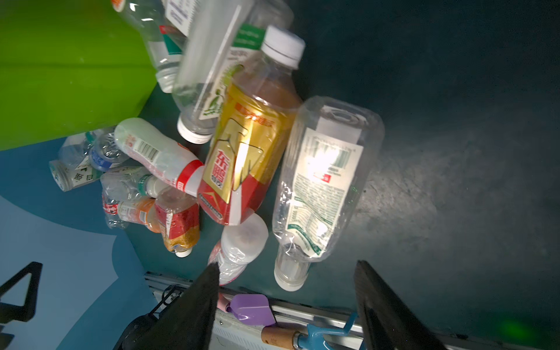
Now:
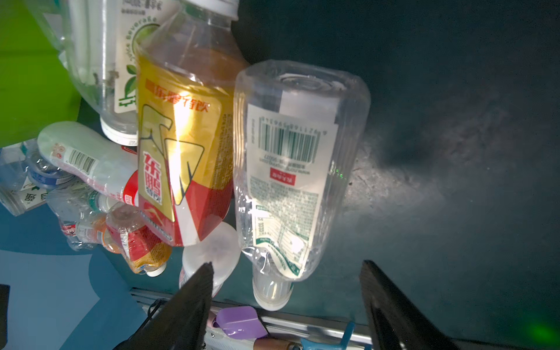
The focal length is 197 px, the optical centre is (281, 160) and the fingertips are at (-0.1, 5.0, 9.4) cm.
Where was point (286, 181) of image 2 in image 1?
[324, 179]
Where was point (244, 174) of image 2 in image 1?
[293, 172]
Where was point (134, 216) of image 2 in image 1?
[177, 201]
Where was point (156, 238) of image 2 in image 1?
[193, 222]
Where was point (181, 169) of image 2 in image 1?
[244, 164]
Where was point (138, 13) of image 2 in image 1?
[234, 59]
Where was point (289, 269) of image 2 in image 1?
[312, 250]
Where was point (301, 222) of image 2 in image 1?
[328, 210]
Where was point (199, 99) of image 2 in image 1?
[268, 119]
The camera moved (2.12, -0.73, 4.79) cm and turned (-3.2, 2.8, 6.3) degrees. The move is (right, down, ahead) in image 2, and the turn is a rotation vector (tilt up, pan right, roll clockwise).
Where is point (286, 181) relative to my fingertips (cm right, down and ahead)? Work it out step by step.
Same point in image 1: (324, 179)
Lens distortion: small
Without the rotation = (324, 179) rotated by (3.2, -2.8, -6.3) degrees = (315, 164)
Disparity in x = 315 - 286 = 29 px
Pixels from centre = 315 - 281 = 34 px
Depth = (focal length · move right - pixels from centre · move ahead) / disparity = (197 · 2.12 - 34 · 4.79) / 29 = (417.64 - 162.86) / 29 = 254.78 / 29 = 8.8 cm
Right of the camera = (x - centre x) · depth / focal length = (286 - 281) · 8.8 / 197 = 0.2 cm
Down from the camera = (y - centre y) · depth / focal length = (181 - 160) · 8.8 / 197 = 0.9 cm
Offset = (right, down, depth) - fingertips = (0.2, 0.9, 8.8) - (-0.1, 5.0, 9.4) = (0.3, -4.1, -0.6) cm
Between the fingers? no
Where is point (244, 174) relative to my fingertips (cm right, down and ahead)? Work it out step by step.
Same point in image 1: (293, 172)
Lens distortion: small
Without the rotation = (293, 172) rotated by (3.2, -2.8, -6.3) degrees = (284, 160)
Disparity in x = 284 - 244 = 40 px
Pixels from centre = 284 - 281 = 3 px
Depth = (focal length · move right - pixels from centre · move ahead) / disparity = (197 · 2.12 - 3 · 4.79) / 40 = (417.64 - 14.37) / 40 = 403.27 / 40 = 10.1 cm
Right of the camera = (x - centre x) · depth / focal length = (244 - 281) · 10.1 / 197 = -1.9 cm
Down from the camera = (y - centre y) · depth / focal length = (174 - 160) · 10.1 / 197 = 0.7 cm
Offset = (right, down, depth) - fingertips = (-1.9, 0.7, 10.1) - (-0.1, 5.0, 9.4) = (-1.8, -4.3, 0.7) cm
Between the fingers? no
